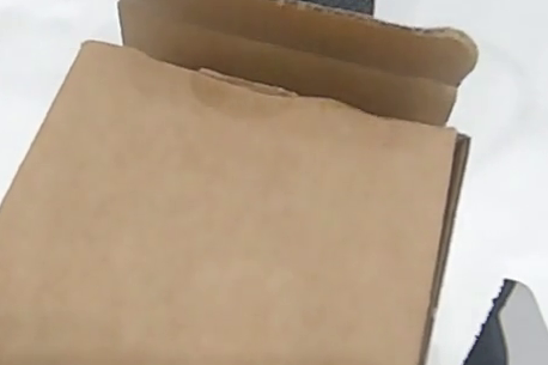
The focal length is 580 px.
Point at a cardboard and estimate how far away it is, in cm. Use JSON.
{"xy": [196, 294], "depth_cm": 9.9}
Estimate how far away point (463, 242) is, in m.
0.189
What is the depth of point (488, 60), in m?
0.219
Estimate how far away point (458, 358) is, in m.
0.174
